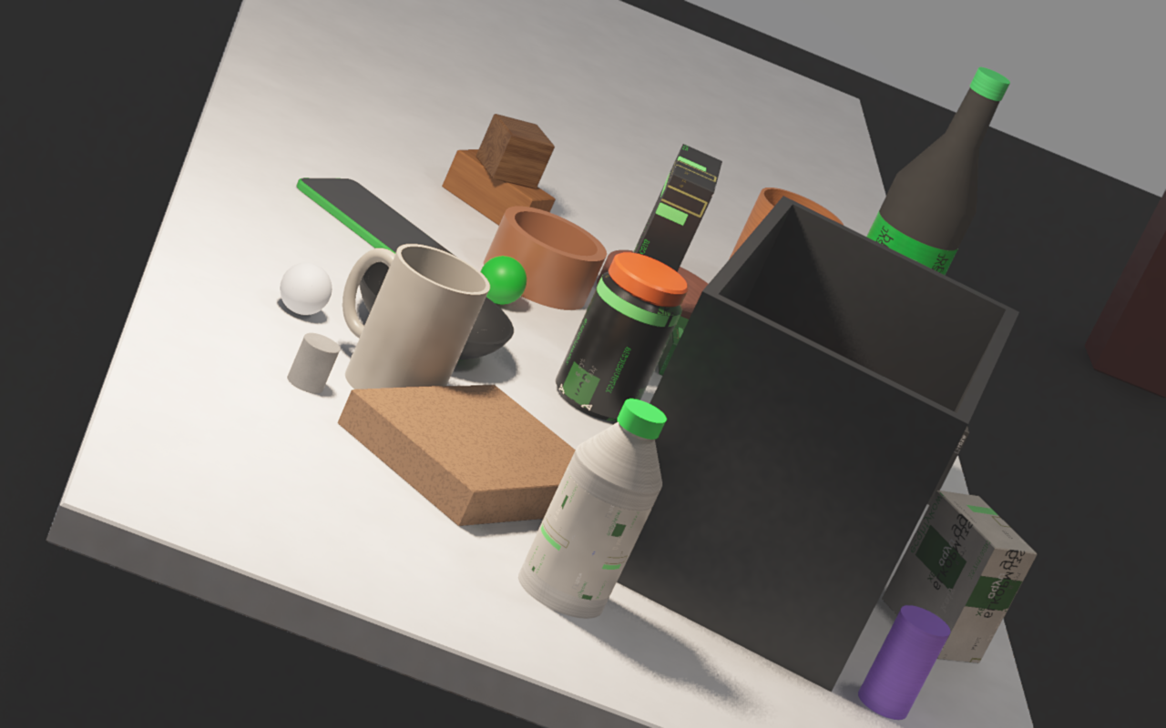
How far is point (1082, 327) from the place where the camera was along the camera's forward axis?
19.717ft

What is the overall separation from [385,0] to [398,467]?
3.732 ft

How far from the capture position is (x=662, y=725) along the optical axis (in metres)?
2.054

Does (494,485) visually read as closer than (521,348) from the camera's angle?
Yes

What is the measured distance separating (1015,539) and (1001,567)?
29mm

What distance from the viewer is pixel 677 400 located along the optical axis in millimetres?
2176

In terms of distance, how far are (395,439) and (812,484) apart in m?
0.297

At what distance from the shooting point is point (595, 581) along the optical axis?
84.11 inches

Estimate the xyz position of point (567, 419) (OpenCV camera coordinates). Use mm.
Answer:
(-12, 43, 2455)

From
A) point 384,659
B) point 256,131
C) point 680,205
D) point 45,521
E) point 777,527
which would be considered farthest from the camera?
point 45,521

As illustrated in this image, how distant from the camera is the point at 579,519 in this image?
212.0 cm

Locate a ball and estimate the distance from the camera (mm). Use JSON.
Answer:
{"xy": [305, 288], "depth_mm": 2401}

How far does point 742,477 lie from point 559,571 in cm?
14.7

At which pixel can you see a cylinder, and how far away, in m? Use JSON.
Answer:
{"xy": [313, 363], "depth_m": 2.290}

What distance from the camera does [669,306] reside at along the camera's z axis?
2.452 meters

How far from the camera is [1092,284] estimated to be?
6.304 meters

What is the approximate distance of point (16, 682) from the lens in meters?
3.283

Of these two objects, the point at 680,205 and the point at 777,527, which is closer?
the point at 777,527

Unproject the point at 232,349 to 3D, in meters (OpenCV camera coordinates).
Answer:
(-0.255, -0.010, 2.313)
